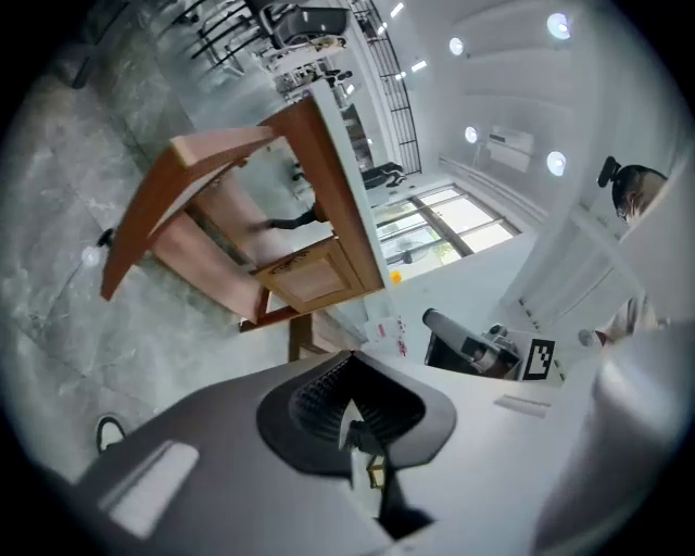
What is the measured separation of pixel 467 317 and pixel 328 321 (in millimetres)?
2450

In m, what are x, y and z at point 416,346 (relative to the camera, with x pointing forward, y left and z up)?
(2.461, -1.099, -1.211)

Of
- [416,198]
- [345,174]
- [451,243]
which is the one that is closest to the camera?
[345,174]

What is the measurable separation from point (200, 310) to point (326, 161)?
82.1cm

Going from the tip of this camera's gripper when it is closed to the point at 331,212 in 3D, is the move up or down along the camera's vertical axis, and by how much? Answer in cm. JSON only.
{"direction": "up", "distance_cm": 18.9}

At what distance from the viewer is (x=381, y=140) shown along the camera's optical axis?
5.049 meters

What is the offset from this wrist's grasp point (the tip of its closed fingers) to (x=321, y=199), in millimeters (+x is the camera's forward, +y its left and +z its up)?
(212, 66, 209)

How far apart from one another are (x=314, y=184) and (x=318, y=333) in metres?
1.052

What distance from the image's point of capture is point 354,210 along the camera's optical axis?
35.2cm

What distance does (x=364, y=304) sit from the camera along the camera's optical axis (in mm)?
3075

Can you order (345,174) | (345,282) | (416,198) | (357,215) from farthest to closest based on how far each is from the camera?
1. (416,198)
2. (345,282)
3. (357,215)
4. (345,174)

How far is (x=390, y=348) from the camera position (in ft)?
6.439

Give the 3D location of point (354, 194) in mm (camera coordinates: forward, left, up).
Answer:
(319, -10, 163)

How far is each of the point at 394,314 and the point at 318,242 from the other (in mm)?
2736

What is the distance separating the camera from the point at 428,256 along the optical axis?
3.849 metres

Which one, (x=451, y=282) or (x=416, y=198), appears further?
(x=416, y=198)

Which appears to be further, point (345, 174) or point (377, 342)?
point (377, 342)

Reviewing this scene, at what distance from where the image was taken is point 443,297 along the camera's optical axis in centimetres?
278.3

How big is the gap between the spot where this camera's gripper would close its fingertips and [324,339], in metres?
1.172

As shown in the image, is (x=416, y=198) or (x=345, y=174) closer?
(x=345, y=174)

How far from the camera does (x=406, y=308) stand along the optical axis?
290.1 cm

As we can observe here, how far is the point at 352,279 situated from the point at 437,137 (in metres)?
7.582

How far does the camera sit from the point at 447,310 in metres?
2.612

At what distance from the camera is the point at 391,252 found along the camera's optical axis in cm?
433.8

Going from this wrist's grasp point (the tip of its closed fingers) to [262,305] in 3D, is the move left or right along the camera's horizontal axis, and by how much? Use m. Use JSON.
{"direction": "left", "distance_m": 0.468}

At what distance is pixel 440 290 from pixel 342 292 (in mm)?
2895

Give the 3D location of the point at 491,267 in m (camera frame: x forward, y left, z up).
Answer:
(2.699, -2.850, 0.119)
